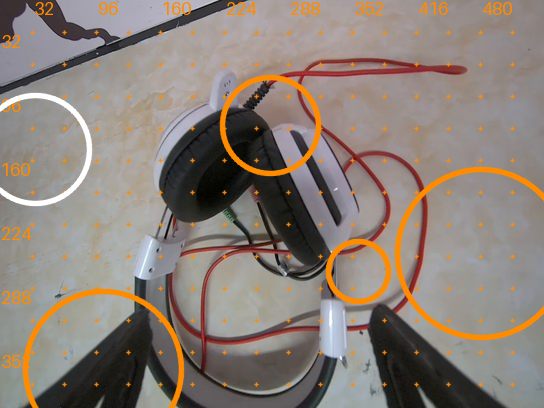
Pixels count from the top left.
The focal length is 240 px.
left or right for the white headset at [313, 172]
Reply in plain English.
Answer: My answer: right.
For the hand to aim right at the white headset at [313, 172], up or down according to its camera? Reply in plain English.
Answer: Up in the wrist-cam view.
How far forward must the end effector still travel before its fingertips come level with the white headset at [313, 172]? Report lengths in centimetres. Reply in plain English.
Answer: Around 6.9 centimeters forward.
